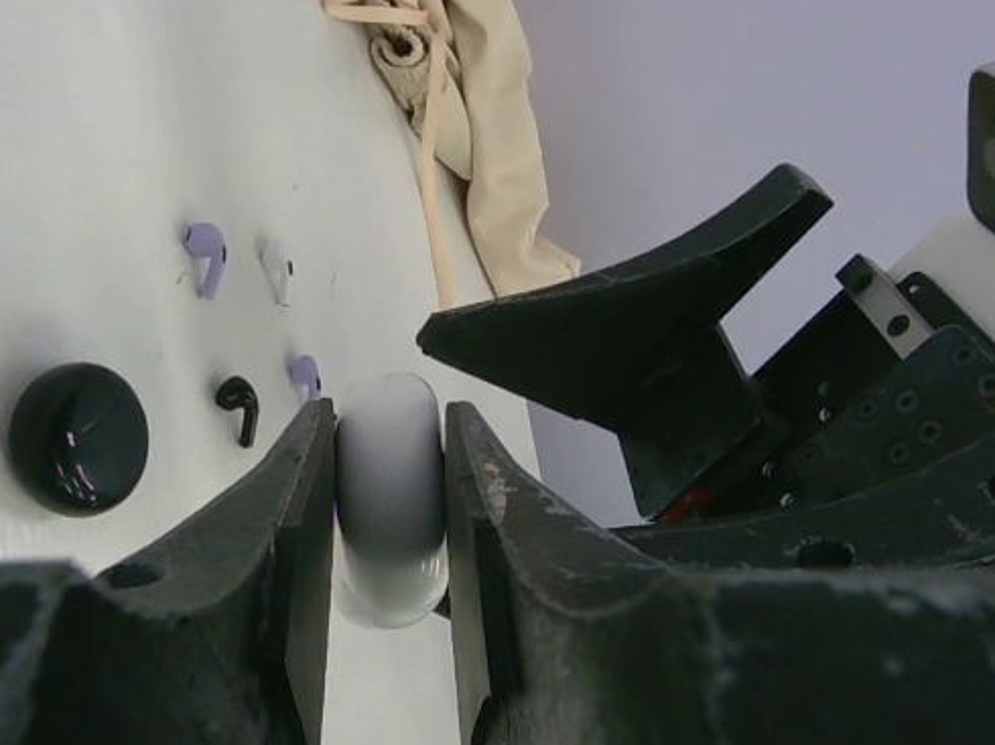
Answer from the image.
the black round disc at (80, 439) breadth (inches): 1.7
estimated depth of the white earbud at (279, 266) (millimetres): 405
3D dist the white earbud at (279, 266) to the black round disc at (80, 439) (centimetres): 17.8
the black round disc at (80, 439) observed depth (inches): 9.5
